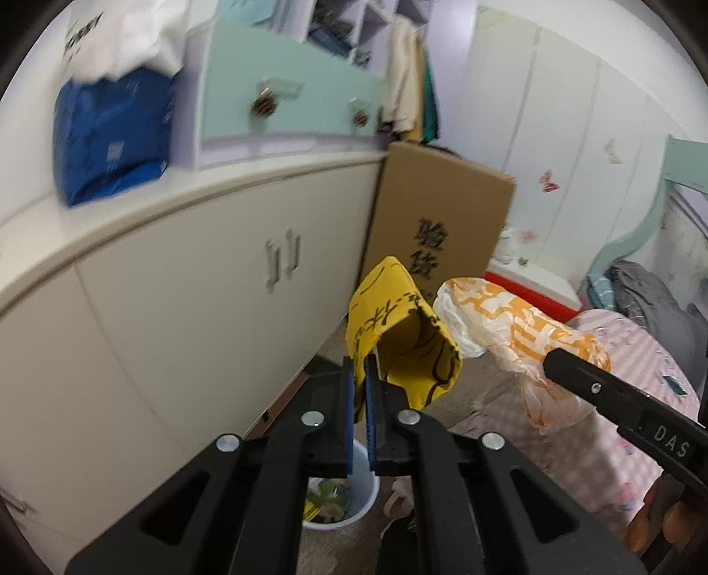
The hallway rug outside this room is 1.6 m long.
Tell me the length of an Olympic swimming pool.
50 meters
How far does the camera sit from the long cream cabinet at x=176, y=288 (m)? Digits only.
0.329
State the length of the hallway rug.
1.6 m
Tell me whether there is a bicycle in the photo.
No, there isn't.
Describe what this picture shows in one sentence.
A black gripper reaches into a bedroom with a yellow crumpled item near its jaws, beside white cabinets, a cardboard box and a bed.
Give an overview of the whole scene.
The photo looks into a bedroom with a row of pale cabinets on the left and a bed with a pink and white cover on the right. A tall cardboard box stands at the back, and a small open bin holding some trash sits on the floor. In front, black gripper arms are near a crumpled yellow item, and a hand at the right holds a black tool with an orange and white plastic bag at its end.
